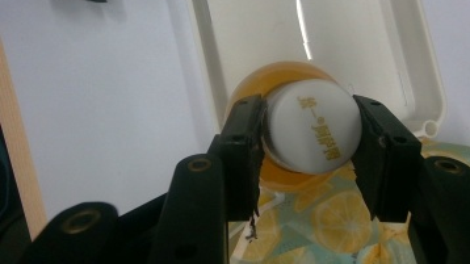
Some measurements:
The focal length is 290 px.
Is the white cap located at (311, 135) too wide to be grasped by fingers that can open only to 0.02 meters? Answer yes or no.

Yes

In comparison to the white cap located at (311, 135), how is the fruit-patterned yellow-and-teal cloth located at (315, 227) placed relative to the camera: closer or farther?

Farther

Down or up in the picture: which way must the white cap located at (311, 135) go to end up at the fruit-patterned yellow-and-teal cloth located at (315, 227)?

Down

